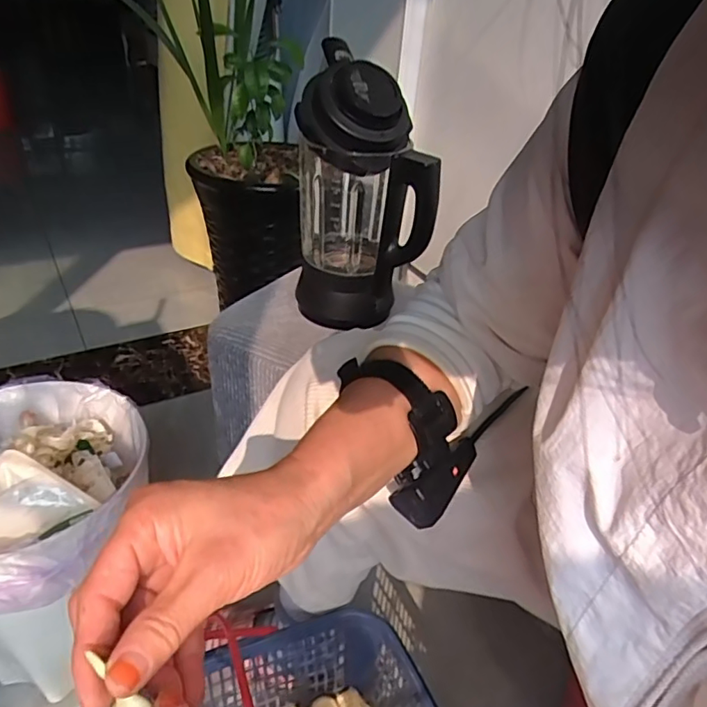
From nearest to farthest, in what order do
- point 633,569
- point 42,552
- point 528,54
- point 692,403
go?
point 692,403 → point 633,569 → point 42,552 → point 528,54

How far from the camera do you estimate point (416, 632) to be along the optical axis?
0.721 m

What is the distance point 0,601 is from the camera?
0.474 m

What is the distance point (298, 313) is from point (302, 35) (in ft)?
2.407

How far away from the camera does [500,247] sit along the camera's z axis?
33.8 centimetres

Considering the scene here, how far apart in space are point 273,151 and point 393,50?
30.3cm

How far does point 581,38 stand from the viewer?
0.840 metres

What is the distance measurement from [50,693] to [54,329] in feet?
2.645

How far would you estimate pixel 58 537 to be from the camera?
18.70 inches

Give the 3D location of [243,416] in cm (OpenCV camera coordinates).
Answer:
(-15.9, 9.1, 79.7)

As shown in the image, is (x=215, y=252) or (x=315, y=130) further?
(x=215, y=252)

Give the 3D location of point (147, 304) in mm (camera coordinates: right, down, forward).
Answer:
(-500, -118, 1335)

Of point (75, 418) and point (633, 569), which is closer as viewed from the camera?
point (633, 569)

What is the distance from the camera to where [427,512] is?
0.372 metres

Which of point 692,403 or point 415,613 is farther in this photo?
point 415,613

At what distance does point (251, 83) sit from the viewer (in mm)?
892

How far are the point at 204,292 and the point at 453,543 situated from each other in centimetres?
109.5

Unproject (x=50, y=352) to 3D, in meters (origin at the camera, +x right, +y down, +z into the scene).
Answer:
(-0.623, -0.003, 1.134)

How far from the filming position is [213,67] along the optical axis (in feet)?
2.916

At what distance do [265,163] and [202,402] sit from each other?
471 mm

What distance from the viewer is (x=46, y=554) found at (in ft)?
1.541

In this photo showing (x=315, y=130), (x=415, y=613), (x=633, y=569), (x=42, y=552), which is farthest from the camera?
(x=415, y=613)

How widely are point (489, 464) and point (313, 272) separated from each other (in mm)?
425
